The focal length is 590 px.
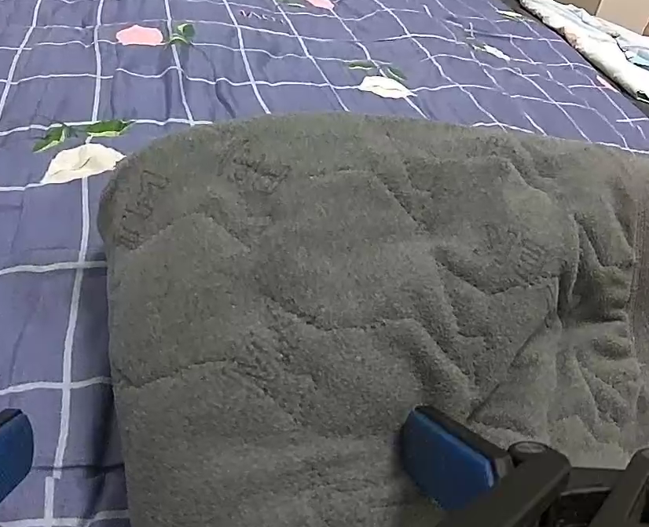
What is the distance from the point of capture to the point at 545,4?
117.6cm

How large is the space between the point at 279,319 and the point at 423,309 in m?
0.04

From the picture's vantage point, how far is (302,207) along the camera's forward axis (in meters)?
0.17

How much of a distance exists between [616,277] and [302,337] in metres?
0.11

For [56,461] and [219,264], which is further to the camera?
[56,461]

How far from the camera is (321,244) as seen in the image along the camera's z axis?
162 mm

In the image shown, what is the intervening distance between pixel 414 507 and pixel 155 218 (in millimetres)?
117

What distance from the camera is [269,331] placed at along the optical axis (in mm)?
147

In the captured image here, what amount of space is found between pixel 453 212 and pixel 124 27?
1.367 feet

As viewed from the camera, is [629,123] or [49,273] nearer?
[49,273]

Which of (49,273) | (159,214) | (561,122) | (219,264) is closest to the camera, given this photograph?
(219,264)

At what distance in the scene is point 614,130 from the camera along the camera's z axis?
1.916 ft

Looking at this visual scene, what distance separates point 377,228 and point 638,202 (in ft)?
0.35

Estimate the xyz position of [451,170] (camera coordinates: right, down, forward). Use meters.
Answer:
(0.041, -0.029, 0.181)

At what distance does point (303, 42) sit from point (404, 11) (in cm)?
20.8

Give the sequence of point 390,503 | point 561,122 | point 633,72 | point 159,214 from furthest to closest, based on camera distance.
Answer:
point 633,72 → point 561,122 → point 159,214 → point 390,503

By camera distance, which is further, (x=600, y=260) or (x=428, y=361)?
(x=600, y=260)

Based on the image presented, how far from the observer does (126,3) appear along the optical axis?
52.4 centimetres

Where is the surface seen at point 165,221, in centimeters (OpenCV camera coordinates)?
(-5.0, -1.3, 17.8)

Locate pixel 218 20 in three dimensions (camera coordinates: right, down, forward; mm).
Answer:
(-98, -241, 535)

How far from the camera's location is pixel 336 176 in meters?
0.17

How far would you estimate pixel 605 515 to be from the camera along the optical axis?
76mm

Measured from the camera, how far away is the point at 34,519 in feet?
0.53
